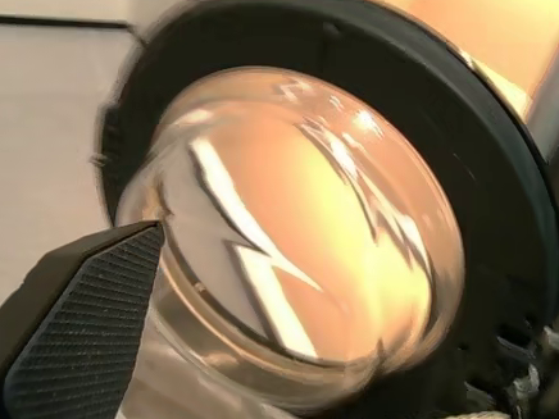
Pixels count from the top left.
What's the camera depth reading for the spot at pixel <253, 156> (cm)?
~36.7 centimetres

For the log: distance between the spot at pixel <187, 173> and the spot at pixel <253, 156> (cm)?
~6.3 centimetres

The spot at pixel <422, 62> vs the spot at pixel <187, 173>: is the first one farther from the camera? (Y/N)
N

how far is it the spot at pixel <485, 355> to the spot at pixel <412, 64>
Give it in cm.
~22.0 centimetres

